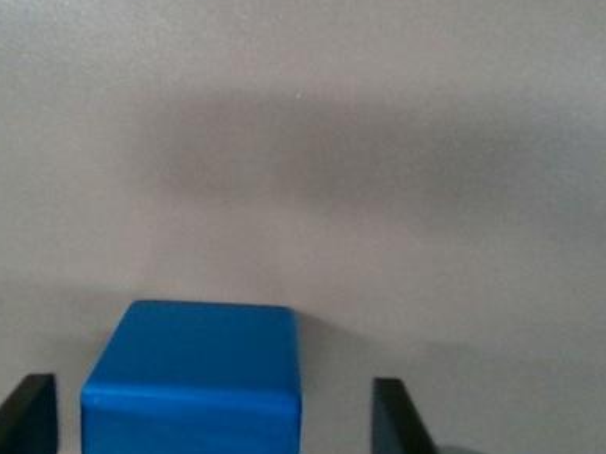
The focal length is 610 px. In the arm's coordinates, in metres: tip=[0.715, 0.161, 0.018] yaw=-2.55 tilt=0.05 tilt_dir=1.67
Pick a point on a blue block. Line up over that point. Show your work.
Blue block: pixel (191, 395)
Spot straight below the gripper: (220, 398)
Error right in the image ≈ -0.004 m
Error up in the image ≈ 0.017 m
Image right, in the arm's axes = (cos(yaw), sin(yaw)) = (cos(-2.55), sin(-2.55)) = (-0.830, -0.558)
Image up, in the arm's axes = (-sin(yaw), cos(yaw)) = (0.558, -0.830)
Move = error right · image right + error up · image up = -0.004 · (-0.830, -0.558) + 0.017 · (0.558, -0.830) = (0.013, -0.012) m
Goal = tip + move = (0.715, 0.161) + (0.013, -0.012) = (0.728, 0.149) m
Distance to move = √(0.013² + (-0.012)²) = 0.018 m
Lined up already (within 0.02 m)? 0.018 < 0.02, so yes
